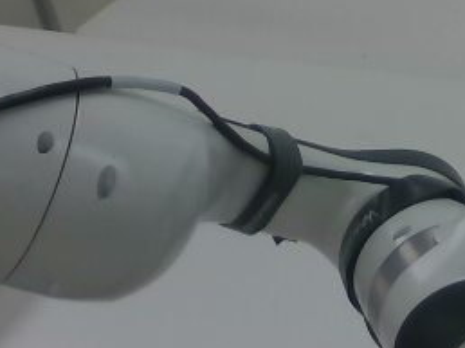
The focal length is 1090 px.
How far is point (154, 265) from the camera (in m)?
0.52
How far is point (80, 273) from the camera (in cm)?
49.8
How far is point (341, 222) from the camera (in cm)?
68.2
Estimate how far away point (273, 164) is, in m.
0.64
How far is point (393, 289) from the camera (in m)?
0.61
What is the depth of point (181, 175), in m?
0.52
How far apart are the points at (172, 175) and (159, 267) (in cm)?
4.9
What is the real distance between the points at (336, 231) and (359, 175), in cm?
3.8
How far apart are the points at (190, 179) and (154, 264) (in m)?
0.04
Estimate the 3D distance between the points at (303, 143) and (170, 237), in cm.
17.3
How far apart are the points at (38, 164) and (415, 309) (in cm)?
22.7
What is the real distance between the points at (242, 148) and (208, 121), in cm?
4.2
